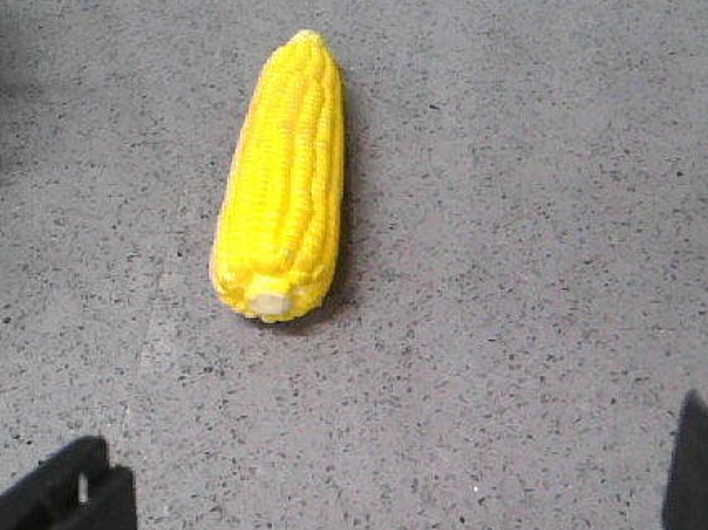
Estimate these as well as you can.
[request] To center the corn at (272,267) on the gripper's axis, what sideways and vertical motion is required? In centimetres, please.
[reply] The gripper should go 4.5 cm left and 3.9 cm down.
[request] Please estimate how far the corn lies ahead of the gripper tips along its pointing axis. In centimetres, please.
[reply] Around 19.3 cm to go.
